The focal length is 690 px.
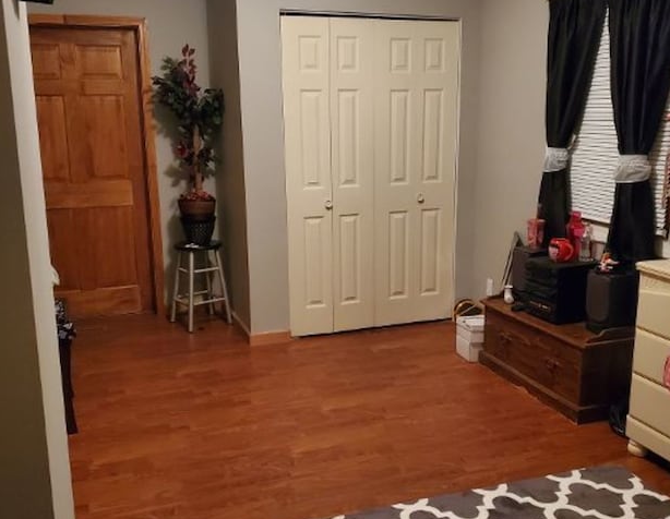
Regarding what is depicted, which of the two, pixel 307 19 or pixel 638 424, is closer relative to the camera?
pixel 638 424

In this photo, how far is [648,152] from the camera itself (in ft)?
10.5

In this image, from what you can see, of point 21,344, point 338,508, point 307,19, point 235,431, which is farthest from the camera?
point 307,19

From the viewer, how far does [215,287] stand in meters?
5.03

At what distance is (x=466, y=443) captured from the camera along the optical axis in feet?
9.94

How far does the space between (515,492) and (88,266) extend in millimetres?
3415

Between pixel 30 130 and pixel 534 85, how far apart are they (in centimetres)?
309

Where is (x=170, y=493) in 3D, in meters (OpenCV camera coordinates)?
(-0.63, 0.90, 2.64)

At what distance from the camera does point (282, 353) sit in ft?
13.7

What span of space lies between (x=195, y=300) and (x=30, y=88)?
9.96ft

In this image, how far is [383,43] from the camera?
423 cm

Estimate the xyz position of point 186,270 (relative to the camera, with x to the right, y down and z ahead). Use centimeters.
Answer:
(-105, 8, 483)

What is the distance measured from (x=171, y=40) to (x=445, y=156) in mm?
2013

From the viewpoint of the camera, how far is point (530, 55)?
3.96 m

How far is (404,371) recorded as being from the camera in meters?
3.87

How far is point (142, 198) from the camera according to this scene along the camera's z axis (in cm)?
488

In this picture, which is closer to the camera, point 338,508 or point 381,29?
point 338,508

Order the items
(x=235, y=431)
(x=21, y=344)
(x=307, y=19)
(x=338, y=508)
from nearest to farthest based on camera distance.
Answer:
(x=21, y=344)
(x=338, y=508)
(x=235, y=431)
(x=307, y=19)

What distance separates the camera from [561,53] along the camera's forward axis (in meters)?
3.63

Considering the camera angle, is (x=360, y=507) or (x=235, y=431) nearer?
(x=360, y=507)

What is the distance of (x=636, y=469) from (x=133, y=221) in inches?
141

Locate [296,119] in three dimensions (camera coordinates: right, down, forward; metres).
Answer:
(-0.23, -0.85, 4.14)

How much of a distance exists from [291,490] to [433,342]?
1881 mm
